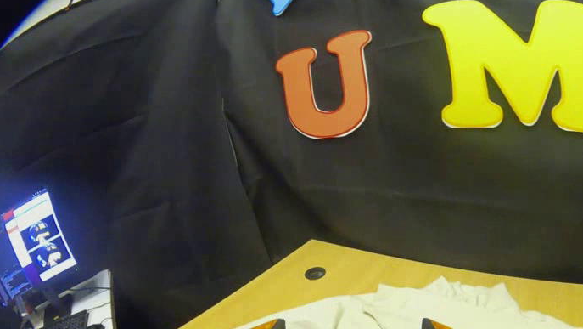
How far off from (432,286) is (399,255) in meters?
0.174

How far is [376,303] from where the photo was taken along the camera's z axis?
454 mm

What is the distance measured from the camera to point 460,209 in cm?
47.7

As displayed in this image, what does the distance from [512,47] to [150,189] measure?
3.633ft

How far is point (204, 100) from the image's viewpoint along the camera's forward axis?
95.0 centimetres

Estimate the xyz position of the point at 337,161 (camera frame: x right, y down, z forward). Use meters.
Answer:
(0.119, -0.011, 0.707)

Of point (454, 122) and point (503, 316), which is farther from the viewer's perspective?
point (454, 122)

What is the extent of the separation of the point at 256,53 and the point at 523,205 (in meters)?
0.884

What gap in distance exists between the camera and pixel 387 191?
61.4 centimetres

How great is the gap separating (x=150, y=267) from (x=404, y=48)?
3.755 ft

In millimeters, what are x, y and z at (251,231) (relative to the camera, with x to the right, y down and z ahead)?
(-158, 280, 1000)

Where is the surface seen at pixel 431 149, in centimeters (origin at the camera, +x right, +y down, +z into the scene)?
(28.3, -4.5, 50.7)

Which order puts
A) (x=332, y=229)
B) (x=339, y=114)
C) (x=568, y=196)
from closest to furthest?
1. (x=568, y=196)
2. (x=339, y=114)
3. (x=332, y=229)

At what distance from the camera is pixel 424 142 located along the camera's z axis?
1.693 feet

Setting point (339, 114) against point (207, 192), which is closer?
point (339, 114)

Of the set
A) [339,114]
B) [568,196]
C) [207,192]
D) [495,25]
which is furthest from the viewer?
[207,192]

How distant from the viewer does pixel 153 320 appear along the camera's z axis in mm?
871

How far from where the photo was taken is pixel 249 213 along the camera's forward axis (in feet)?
3.282

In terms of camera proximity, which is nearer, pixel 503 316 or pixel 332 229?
pixel 503 316

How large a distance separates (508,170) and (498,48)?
26.7 cm

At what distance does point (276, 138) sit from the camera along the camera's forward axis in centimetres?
86.3

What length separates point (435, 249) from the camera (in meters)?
0.539

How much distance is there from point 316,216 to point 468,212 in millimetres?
459
